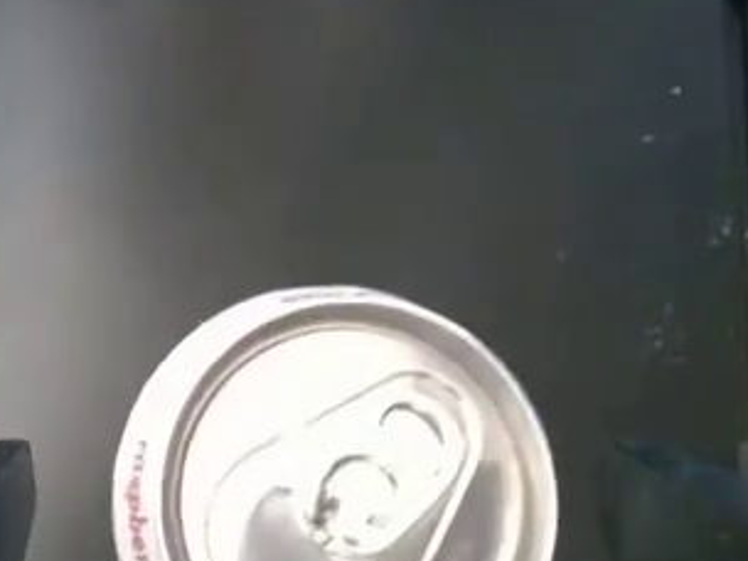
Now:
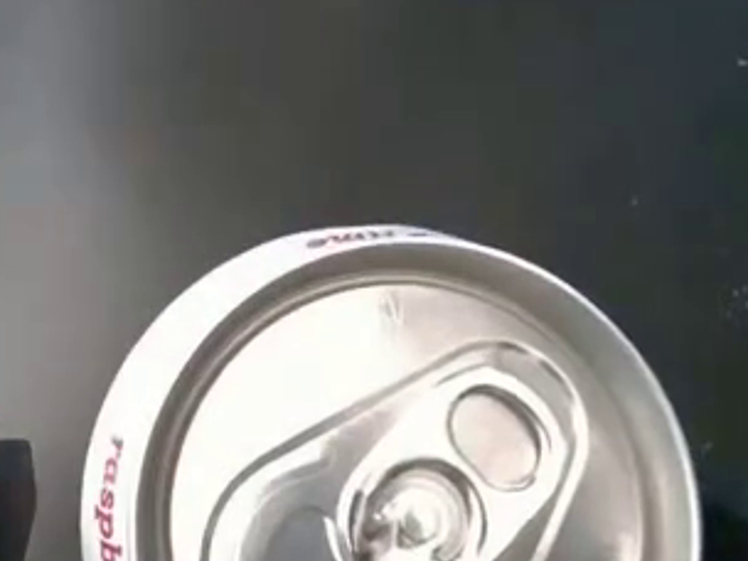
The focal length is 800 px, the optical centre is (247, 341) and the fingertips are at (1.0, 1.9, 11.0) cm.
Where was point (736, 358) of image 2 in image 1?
[654, 386]
